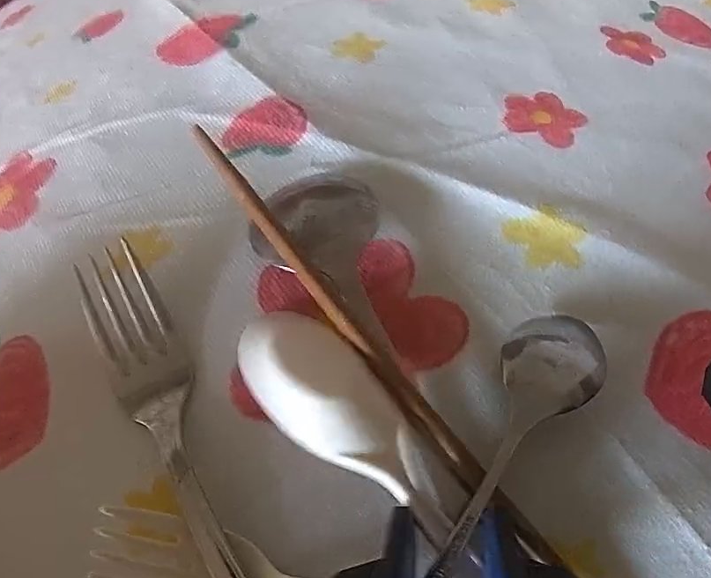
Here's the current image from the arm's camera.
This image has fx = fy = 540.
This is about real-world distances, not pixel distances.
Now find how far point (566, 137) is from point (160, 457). 18.2cm
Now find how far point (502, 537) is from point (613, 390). 6.7cm
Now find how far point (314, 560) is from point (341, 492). 1.9cm
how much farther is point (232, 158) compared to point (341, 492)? 7.0cm
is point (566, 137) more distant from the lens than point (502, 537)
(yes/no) yes
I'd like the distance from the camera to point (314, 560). 12.5cm
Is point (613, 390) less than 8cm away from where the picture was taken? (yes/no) no
